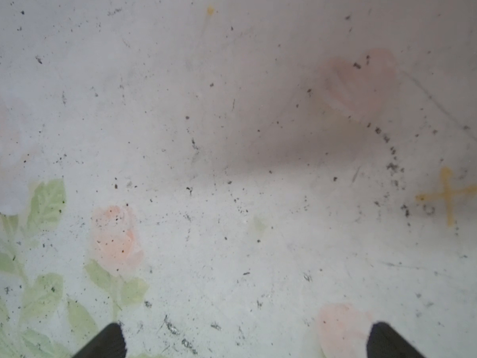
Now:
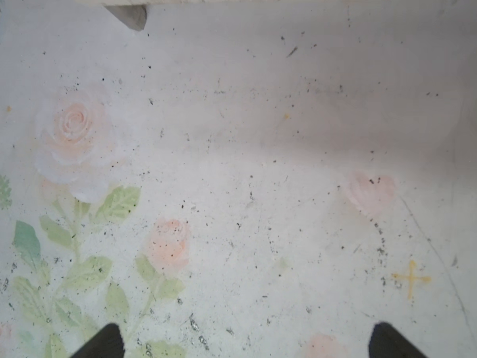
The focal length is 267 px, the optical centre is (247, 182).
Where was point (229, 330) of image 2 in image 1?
[214, 325]
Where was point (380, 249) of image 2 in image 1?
[391, 165]
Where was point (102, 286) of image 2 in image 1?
[61, 307]
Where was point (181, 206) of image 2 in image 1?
[115, 186]
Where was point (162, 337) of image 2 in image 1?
[141, 349]
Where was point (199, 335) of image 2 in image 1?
[181, 339]
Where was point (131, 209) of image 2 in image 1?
[61, 207]
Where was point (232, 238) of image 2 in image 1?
[186, 209]
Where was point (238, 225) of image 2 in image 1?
[189, 190]
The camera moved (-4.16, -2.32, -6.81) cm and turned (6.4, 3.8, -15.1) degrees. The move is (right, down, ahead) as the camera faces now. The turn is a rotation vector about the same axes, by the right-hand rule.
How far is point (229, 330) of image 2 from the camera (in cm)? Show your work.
Same point in image 1: (214, 325)
Lens distortion: small, but non-square pixels can throw off triangulation
Estimated depth ≈ 23.0 cm
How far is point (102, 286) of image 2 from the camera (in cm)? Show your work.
Same point in image 1: (61, 307)
Lens distortion: small, but non-square pixels can throw off triangulation
Estimated depth ≈ 25.8 cm
